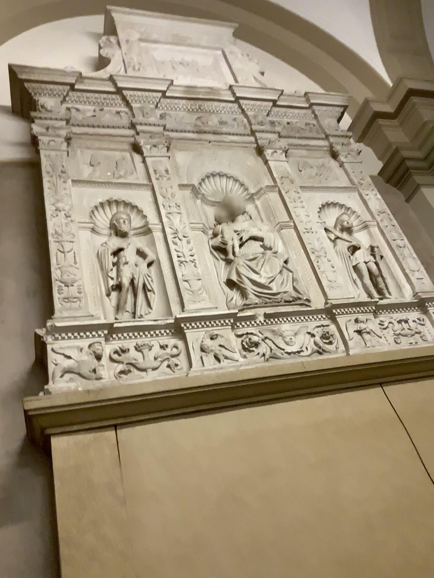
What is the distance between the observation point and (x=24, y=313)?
2.22 m

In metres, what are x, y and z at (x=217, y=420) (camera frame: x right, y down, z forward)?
(0.00, 0.52, 1.90)

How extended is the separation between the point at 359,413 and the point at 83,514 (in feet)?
3.90

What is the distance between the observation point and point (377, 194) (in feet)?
10.5

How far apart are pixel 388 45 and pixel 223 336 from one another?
10.5 feet

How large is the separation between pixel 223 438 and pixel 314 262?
3.87ft

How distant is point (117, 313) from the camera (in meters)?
2.16

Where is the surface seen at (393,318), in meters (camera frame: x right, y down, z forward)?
(0.92, 0.16, 2.53)

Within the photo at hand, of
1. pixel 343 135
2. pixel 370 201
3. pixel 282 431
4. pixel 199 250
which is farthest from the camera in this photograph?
pixel 343 135

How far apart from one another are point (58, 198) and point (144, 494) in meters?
1.47

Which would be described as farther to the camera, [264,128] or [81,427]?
[264,128]

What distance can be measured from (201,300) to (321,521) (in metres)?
1.06

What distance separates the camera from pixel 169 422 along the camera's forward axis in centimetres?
185

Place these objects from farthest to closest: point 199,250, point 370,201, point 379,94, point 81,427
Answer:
1. point 379,94
2. point 370,201
3. point 199,250
4. point 81,427

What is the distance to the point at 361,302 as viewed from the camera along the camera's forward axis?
8.40ft

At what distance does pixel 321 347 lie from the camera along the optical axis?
89.1 inches

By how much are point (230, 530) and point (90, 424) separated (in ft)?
2.02

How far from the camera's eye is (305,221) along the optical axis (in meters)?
2.83

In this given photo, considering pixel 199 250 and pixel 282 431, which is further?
pixel 199 250

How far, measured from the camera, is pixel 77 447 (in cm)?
169

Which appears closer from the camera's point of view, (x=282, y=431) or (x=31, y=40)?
(x=282, y=431)

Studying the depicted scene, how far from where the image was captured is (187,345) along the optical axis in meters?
2.10

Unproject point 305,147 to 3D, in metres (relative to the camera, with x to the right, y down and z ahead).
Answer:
(0.60, -0.97, 3.32)
